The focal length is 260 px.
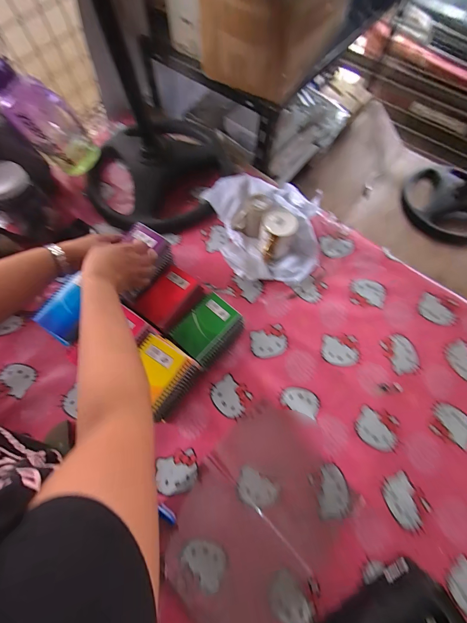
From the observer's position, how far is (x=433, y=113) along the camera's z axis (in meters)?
1.201

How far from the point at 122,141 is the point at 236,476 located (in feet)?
2.968

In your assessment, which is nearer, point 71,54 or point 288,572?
point 288,572

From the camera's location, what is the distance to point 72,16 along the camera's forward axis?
0.621 meters

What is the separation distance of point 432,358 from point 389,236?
73.9 cm

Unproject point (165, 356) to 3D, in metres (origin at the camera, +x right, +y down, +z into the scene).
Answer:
(-0.121, 0.080, 0.466)

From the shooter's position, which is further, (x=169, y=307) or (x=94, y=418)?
(x=169, y=307)

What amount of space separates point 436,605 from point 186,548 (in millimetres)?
374

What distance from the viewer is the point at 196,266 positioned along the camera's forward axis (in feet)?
2.169

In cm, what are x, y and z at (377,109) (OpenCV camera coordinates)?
(62.5, -87.5, 113.1)

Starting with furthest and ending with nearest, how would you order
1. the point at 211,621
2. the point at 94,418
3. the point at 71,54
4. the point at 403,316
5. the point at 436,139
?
the point at 436,139 → the point at 71,54 → the point at 403,316 → the point at 211,621 → the point at 94,418

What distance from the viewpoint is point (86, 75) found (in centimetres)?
72.3

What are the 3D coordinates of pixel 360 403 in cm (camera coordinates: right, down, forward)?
(26.2, 19.1, 54.2)

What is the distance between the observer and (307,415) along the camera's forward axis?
53.2 centimetres

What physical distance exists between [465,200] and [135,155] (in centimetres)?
124.4

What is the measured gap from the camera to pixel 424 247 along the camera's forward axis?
1115 mm

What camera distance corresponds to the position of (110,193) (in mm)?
751

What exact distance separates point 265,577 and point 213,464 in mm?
195

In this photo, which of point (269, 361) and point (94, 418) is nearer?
point (94, 418)

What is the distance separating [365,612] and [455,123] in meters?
1.739

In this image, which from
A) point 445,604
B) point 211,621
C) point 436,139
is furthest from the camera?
point 436,139

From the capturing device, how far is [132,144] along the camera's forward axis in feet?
2.368

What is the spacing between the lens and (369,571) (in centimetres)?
44.1
